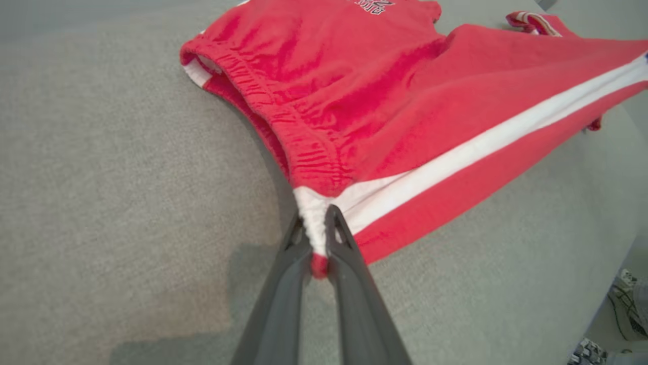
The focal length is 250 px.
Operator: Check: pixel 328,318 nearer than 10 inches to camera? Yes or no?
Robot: yes
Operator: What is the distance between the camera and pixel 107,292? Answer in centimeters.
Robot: around 13.3 centimeters
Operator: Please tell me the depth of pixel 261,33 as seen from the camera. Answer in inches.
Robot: around 7.3 inches
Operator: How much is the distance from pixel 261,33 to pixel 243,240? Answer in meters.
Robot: around 0.153 meters
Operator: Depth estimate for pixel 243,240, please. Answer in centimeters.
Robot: around 16.0 centimeters
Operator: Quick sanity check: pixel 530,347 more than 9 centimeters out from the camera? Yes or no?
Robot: yes
